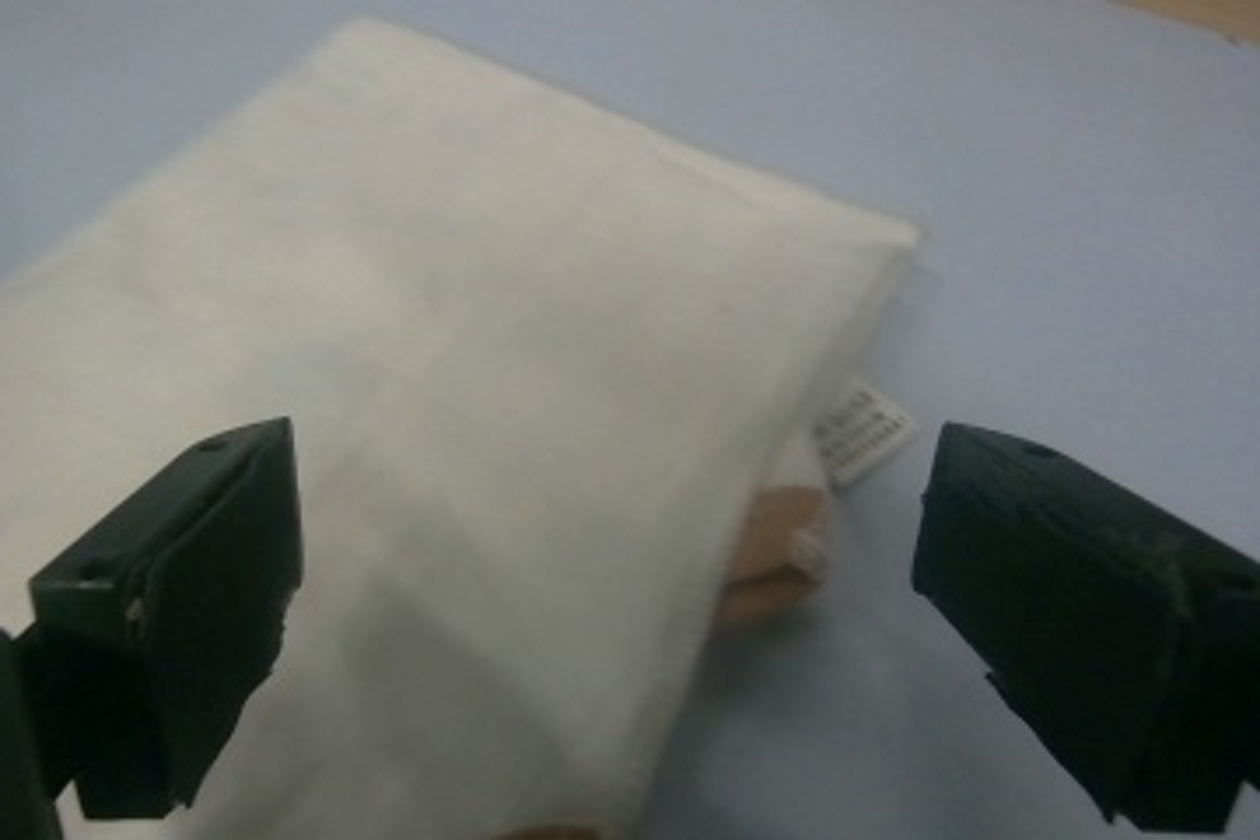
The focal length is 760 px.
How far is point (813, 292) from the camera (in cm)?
12.1
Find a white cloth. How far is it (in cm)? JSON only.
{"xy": [544, 309], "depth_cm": 13.2}
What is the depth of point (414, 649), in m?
0.102
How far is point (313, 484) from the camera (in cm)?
11.8
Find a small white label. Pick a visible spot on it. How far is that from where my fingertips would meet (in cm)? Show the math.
Where the fingertips would meet: pixel (591, 463), depth ≈ 11.2 cm
Small white label: pixel (862, 428), depth ≈ 13.0 cm
Forward = object depth − fingertip depth = 13.0 − 11.2 = 1.8 cm
Right of the fingertips ≈ 4.8 cm
Down from the fingertips ≈ -0.5 cm
Total distance = √(forward² + right² + down²) = √(1.8² + 4.8² + (-0.5)²) = 5.2 cm
